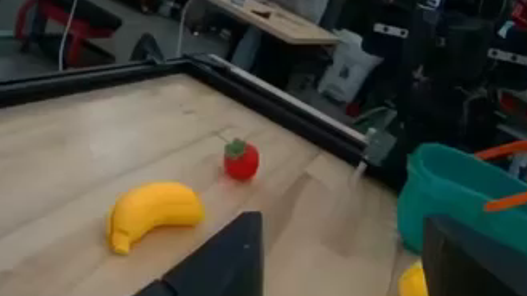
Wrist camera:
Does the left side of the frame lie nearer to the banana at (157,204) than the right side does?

yes

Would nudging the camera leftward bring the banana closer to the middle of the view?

yes

